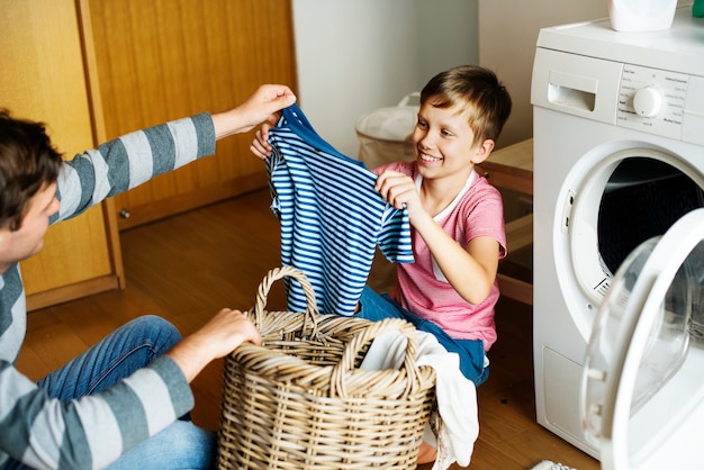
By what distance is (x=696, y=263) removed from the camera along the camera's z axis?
5.28ft

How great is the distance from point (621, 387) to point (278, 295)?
59.4 inches

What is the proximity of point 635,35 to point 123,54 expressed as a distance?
1.82m

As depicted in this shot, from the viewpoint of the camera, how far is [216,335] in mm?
1373

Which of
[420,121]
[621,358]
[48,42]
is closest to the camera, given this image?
[621,358]

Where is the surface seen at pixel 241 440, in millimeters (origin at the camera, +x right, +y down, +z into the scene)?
(-179, 332, 1463)

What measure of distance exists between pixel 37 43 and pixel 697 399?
182 cm

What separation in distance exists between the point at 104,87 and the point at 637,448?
2129 millimetres

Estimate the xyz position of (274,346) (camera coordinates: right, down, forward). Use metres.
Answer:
(-0.14, 0.20, 1.62)

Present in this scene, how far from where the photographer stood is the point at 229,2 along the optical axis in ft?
10.2

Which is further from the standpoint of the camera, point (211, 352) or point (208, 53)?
point (208, 53)

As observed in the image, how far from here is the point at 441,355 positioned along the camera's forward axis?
147 centimetres

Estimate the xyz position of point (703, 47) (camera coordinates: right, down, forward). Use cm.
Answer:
(59, -31, 151)

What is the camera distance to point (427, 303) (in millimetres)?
1958

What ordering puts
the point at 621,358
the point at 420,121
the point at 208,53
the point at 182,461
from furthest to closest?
1. the point at 208,53
2. the point at 420,121
3. the point at 182,461
4. the point at 621,358

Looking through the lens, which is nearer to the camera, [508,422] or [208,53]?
[508,422]

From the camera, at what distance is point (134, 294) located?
2713 millimetres

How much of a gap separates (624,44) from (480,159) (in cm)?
41

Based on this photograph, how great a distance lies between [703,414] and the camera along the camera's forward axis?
1595 mm

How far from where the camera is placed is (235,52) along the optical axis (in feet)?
10.5

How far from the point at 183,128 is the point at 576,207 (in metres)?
0.76

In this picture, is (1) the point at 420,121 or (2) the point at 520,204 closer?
(1) the point at 420,121

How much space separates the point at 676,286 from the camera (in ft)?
5.19
